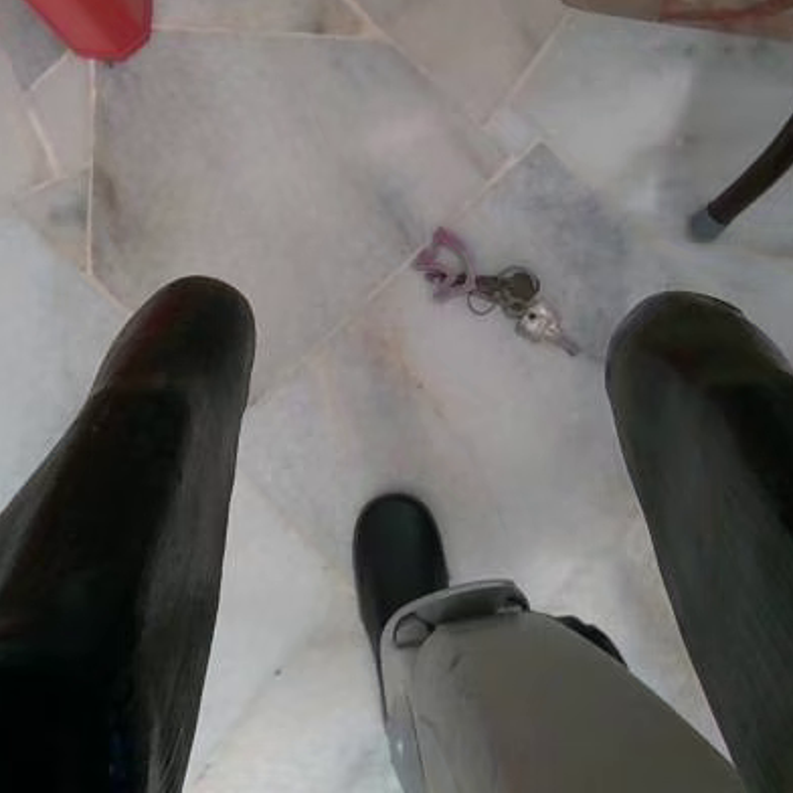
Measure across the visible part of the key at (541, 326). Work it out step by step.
Real span ≈ 5.1 cm
Opposite edges: (525, 311), (570, 355)
Span in pixels = √((570 - 525)² + (355 - 311)²) = 63 px
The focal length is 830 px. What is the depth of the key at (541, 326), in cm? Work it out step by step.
Distance = focal length · real span / span in pixels = 830 · 5.1 / 63 = 67.2 cm
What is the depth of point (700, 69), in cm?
69.1
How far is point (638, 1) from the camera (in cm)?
42.0
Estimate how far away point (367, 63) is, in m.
0.690
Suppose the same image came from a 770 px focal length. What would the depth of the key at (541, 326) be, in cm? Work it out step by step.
Distance = focal length · real span / span in pixels = 770 · 5.1 / 63 = 62.3 cm
